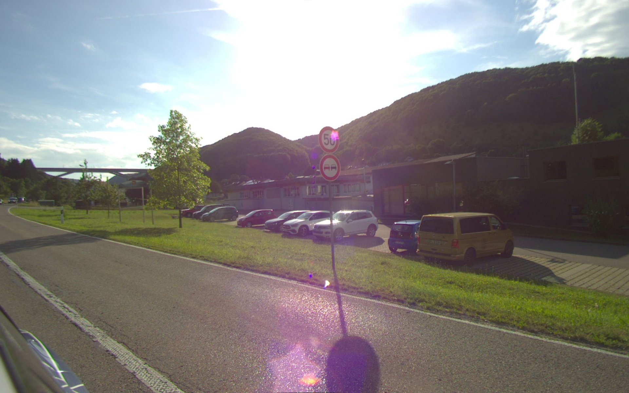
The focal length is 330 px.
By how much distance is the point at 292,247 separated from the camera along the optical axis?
12.5 m

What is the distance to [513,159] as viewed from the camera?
2847cm

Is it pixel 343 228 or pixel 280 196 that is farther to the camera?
pixel 280 196

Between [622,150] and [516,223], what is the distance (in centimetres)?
705

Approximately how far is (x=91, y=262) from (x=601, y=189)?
2501 cm

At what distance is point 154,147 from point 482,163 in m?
24.0

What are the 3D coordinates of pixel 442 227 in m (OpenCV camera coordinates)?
(5.08, 1.20, 12.50)

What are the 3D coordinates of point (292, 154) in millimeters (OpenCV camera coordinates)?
(-394, -901, 7313)

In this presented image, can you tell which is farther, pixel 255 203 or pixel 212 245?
pixel 255 203

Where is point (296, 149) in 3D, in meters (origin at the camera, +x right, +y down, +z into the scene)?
(-0.28, -0.97, 7.17)

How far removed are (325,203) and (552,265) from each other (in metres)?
34.2

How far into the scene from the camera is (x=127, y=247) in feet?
33.0

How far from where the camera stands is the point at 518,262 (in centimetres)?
1278

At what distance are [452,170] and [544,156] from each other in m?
6.47

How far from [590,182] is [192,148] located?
2480 cm

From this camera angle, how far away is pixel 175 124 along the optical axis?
22494 millimetres

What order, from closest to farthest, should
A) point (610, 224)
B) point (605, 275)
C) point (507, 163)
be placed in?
point (605, 275), point (610, 224), point (507, 163)

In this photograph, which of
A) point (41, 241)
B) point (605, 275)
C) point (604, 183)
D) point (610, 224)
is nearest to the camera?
point (605, 275)

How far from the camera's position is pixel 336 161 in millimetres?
7370

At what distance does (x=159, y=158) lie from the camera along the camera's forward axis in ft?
76.6

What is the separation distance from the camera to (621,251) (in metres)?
14.5

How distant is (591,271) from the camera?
37.4 feet

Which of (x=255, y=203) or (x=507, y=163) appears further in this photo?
(x=255, y=203)
